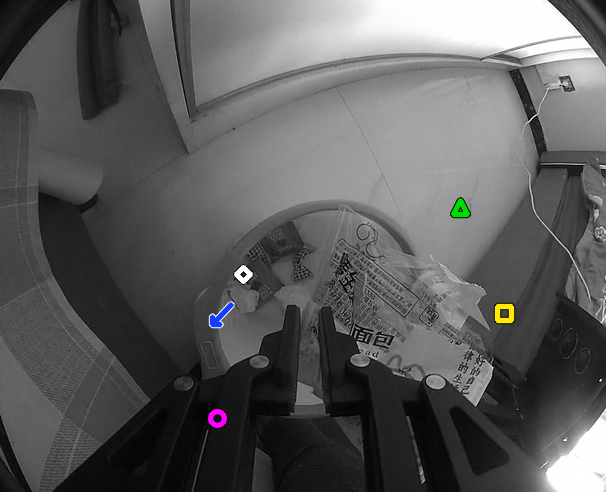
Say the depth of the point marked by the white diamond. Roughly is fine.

36 centimetres

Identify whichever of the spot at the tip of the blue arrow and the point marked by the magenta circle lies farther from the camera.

the spot at the tip of the blue arrow

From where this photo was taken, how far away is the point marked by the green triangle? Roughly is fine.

54 centimetres

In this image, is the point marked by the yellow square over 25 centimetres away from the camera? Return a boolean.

true

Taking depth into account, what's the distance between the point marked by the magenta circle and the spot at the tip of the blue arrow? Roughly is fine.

10 centimetres

